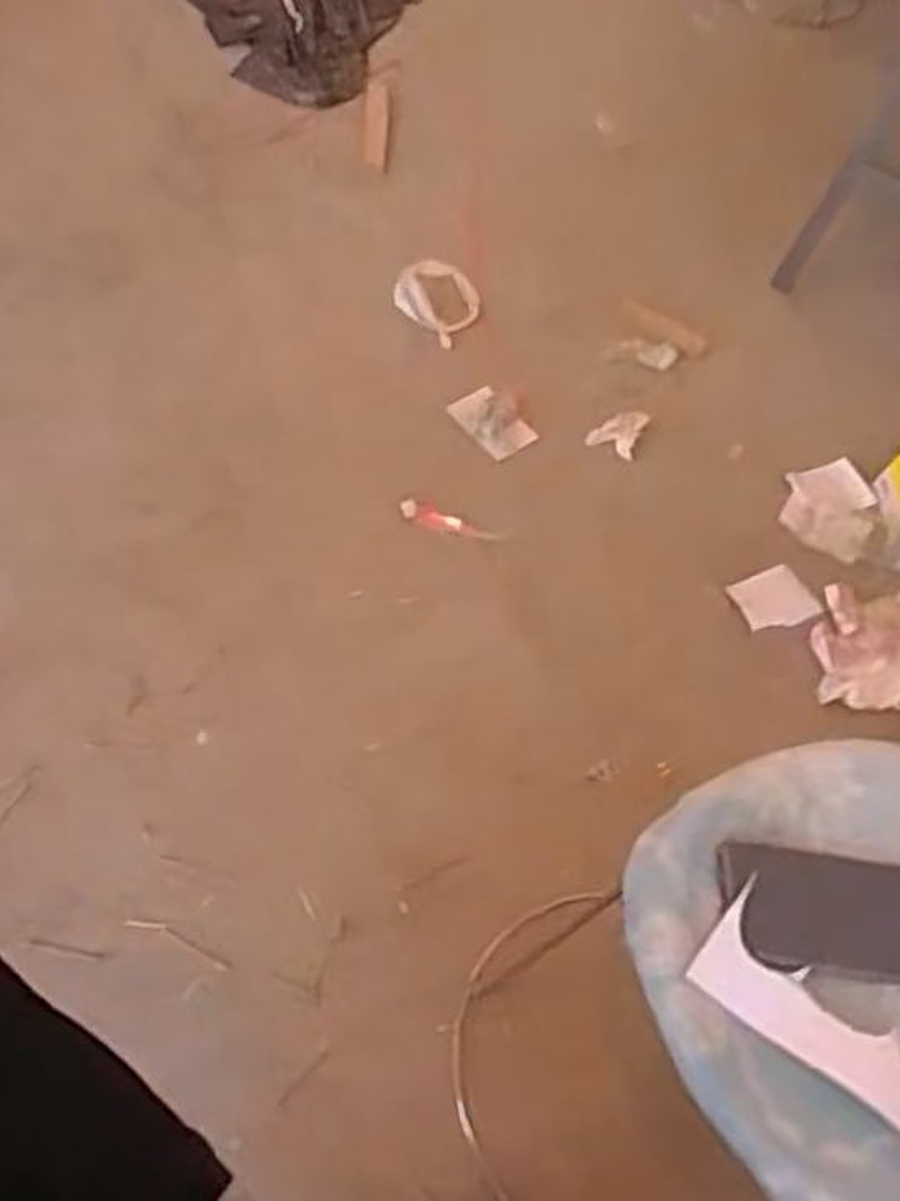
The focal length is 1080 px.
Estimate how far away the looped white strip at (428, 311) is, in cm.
154.6
